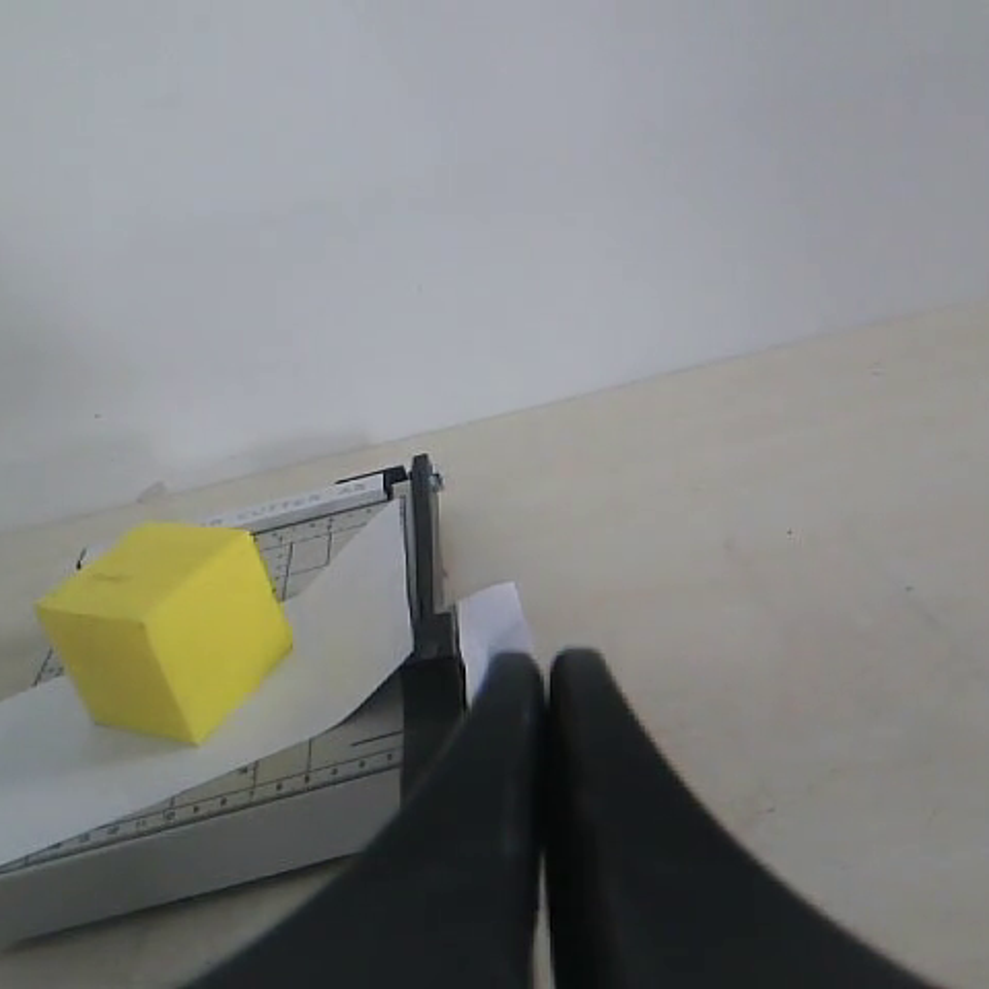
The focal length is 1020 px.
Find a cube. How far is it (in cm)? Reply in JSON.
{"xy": [165, 633], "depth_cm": 38.5}
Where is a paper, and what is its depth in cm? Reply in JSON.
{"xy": [46, 773], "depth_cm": 40.5}
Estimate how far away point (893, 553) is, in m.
0.481
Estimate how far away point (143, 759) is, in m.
0.401
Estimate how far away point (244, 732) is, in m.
0.402
